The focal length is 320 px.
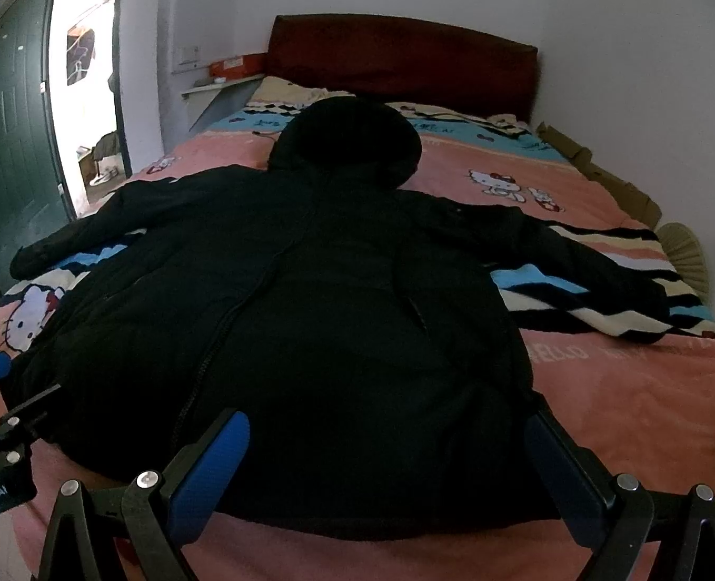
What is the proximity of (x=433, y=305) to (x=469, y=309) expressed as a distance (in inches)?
1.41

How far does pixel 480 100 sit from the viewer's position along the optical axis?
144.3 centimetres

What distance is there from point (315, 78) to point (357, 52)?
0.263 meters

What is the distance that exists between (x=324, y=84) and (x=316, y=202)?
1.358 metres

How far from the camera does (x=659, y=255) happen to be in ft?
1.620

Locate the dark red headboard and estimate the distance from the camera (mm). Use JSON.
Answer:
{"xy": [407, 58], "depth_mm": 1362}

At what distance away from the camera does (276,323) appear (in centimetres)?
25.2

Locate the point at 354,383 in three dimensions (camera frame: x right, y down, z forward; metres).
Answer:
(-0.002, 0.060, 0.204)

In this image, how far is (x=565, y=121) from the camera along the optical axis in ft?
3.653

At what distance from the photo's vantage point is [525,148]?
3.650 ft

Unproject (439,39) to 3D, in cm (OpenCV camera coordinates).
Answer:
(38.5, -132.8, 128.6)

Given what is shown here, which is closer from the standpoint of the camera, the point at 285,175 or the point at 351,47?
the point at 285,175

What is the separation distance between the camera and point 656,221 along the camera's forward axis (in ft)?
1.961

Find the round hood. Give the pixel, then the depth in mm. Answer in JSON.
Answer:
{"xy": [346, 145], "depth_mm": 608}

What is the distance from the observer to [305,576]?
154mm

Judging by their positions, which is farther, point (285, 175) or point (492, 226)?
point (285, 175)

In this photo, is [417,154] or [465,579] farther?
[417,154]

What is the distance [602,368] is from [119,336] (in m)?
0.471

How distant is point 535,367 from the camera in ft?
0.854
